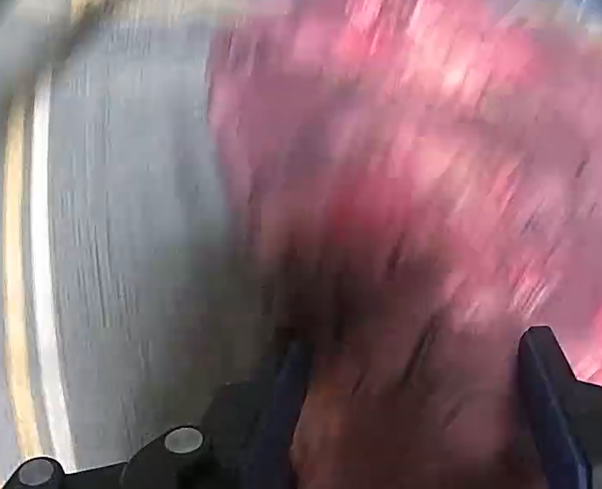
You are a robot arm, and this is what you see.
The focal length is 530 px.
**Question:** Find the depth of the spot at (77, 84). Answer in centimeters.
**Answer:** approximately 19.6 cm

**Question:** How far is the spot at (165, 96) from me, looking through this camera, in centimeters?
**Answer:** approximately 20.3 cm

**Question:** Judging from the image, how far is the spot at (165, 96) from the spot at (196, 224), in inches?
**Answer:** approximately 2.3 in

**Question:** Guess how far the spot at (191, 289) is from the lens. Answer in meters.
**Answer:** approximately 0.173 m

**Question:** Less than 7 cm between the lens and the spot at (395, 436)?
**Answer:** no

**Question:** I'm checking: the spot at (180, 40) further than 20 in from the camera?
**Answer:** no

